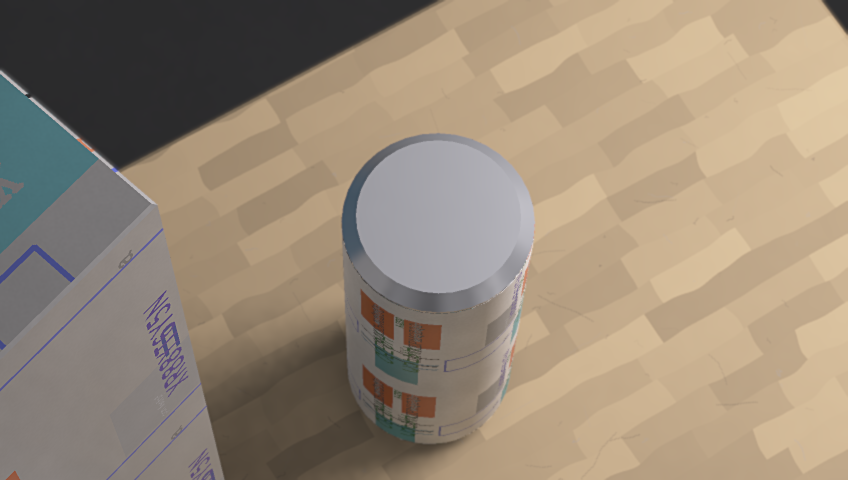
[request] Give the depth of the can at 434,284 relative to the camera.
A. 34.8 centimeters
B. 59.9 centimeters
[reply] B. 59.9 centimeters
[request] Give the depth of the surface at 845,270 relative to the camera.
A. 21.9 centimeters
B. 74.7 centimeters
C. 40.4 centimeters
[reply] B. 74.7 centimeters
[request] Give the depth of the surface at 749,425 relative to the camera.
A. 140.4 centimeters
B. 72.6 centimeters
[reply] B. 72.6 centimeters
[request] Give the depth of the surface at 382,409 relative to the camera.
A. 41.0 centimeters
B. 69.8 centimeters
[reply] B. 69.8 centimeters
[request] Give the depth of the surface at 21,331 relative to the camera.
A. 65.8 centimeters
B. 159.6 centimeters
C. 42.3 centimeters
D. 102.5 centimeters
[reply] C. 42.3 centimeters
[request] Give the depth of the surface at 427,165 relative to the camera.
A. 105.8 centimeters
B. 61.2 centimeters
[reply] B. 61.2 centimeters
